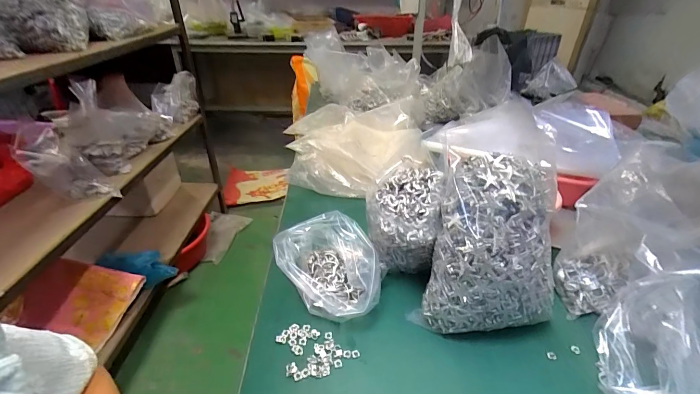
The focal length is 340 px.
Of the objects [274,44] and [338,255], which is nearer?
[338,255]

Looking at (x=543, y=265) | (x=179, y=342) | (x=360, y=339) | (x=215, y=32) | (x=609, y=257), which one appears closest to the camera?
(x=543, y=265)

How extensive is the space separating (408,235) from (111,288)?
3.507ft

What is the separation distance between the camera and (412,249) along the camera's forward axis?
1.539ft

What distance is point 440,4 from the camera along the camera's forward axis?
1552 millimetres

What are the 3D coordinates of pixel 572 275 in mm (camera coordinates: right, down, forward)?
(336, 119, 519)

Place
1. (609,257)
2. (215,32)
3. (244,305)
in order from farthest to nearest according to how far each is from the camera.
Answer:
1. (215,32)
2. (244,305)
3. (609,257)

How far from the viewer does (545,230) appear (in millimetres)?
409

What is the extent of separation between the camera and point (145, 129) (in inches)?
48.97

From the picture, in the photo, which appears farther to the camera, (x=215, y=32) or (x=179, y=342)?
(x=215, y=32)

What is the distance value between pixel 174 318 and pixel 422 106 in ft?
4.002

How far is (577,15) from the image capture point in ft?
7.297

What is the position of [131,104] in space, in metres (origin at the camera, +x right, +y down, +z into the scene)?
(-0.826, -0.349, 1.302)

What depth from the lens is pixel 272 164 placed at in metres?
2.405

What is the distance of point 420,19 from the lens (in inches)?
56.35

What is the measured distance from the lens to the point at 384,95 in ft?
3.662

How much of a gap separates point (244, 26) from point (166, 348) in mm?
1839

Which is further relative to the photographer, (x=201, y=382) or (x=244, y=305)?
(x=244, y=305)

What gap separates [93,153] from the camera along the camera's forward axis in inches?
40.18

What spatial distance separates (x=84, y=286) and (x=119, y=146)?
1.475 feet

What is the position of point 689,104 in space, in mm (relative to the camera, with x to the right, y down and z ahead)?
(632, -173, 639)

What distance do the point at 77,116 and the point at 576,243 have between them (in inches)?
67.72

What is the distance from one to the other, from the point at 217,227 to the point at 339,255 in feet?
4.538
